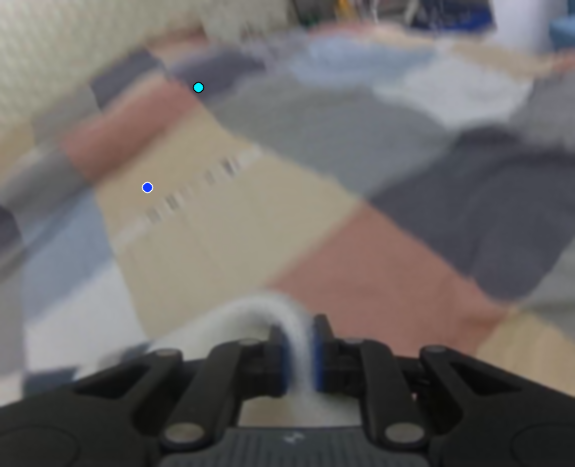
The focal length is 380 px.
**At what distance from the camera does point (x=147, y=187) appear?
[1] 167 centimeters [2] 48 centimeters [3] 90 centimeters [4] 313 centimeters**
[2]

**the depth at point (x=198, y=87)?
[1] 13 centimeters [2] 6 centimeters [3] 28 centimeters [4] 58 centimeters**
[4]

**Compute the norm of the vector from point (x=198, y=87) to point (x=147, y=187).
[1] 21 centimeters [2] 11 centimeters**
[1]

